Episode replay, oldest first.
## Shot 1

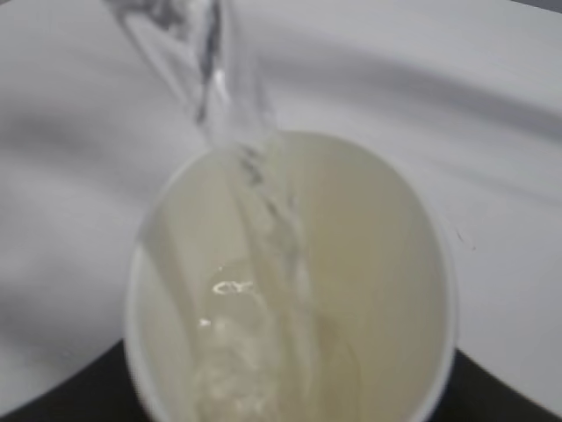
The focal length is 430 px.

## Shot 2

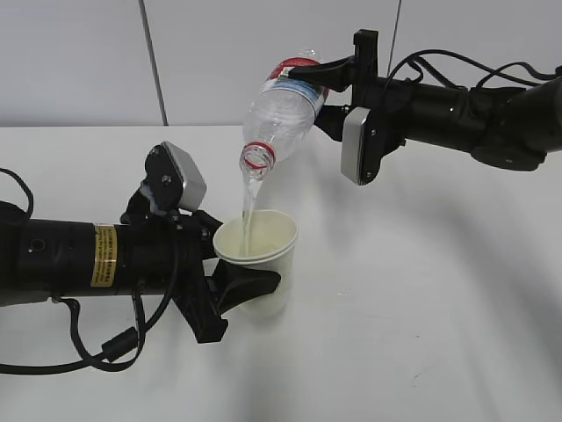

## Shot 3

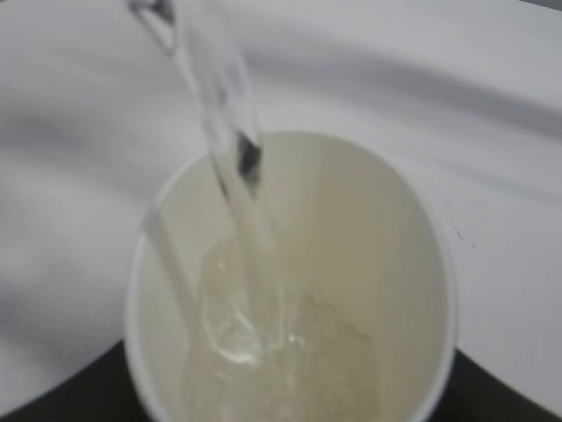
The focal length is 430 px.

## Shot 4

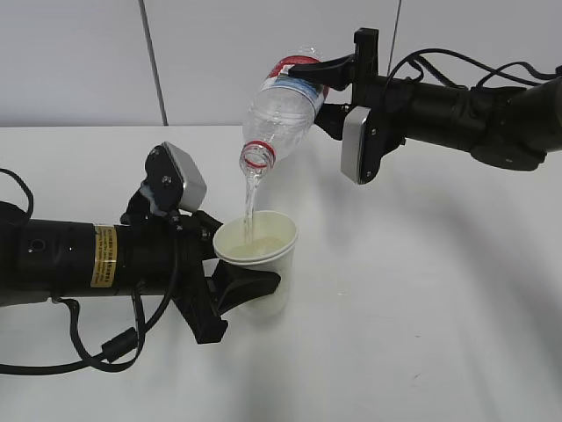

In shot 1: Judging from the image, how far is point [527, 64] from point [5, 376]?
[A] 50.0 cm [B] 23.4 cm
[A]
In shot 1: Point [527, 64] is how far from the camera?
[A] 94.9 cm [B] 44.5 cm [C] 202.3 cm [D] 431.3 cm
[B]
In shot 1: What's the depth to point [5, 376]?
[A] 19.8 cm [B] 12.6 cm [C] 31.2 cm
[A]
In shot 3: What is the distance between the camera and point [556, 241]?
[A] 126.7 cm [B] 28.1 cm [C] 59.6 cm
[B]
